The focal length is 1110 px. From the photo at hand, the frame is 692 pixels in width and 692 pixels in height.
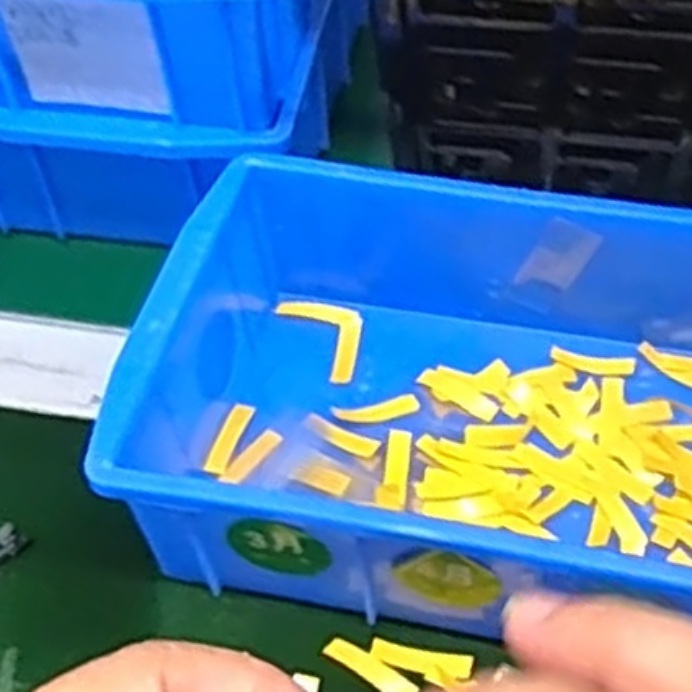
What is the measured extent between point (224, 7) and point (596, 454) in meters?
0.18

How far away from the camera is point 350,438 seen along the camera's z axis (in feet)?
1.17

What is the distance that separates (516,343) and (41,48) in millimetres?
186

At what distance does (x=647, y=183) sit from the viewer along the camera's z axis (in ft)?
1.29

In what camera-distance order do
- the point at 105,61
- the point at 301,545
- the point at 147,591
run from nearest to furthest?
the point at 301,545
the point at 147,591
the point at 105,61

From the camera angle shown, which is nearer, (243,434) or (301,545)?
(301,545)

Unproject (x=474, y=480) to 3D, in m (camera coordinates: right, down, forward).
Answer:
(0.040, 0.042, 0.343)

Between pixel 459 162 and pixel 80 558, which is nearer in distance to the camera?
pixel 80 558

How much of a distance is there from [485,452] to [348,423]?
0.05m

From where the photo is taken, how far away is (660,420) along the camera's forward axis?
13.88 inches

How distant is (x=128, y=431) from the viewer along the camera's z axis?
0.30 m

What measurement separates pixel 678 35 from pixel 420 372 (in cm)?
13.4

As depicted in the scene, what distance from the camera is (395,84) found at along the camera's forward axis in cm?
36.6

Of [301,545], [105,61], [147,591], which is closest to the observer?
[301,545]

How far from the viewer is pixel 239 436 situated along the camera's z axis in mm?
363

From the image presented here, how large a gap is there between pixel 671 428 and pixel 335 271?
13.2 cm

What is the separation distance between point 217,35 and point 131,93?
4.6 centimetres

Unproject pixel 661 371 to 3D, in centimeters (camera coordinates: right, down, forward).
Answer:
(10.7, 0.8, 36.8)

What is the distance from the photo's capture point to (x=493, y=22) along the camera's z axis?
33.0 cm

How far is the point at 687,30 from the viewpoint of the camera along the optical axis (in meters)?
0.31

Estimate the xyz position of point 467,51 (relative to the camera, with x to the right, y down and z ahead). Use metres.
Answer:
(0.038, -0.090, 0.342)

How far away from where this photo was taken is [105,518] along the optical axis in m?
0.35

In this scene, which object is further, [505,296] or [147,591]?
[505,296]
